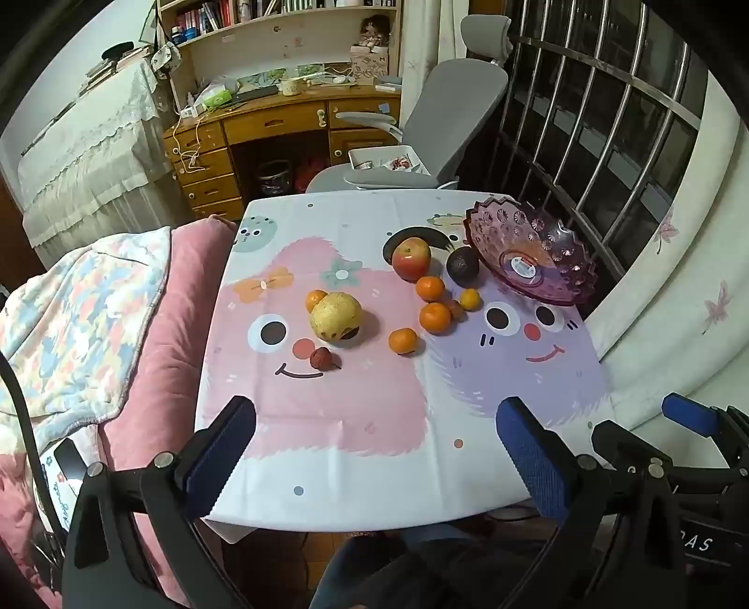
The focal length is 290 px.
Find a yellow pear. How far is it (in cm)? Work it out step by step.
Location: (336, 315)
Edges: (323, 340), (350, 295)
Apparent span = sqrt((350 - 323)^2 + (340 - 295)^2) = 52 px
Actual span: about 7.0 cm
Depth = focal length * actual span / apparent span = 290 * 7.0 / 52 = 39.0 cm
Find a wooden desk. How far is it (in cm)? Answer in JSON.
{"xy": [262, 122], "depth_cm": 101.1}
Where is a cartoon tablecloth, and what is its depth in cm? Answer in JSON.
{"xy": [374, 444], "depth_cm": 33.9}
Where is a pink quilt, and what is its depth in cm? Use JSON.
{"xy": [155, 328], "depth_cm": 56.4}
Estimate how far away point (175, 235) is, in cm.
73.8
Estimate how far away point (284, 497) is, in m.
0.297
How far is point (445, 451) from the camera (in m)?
0.333
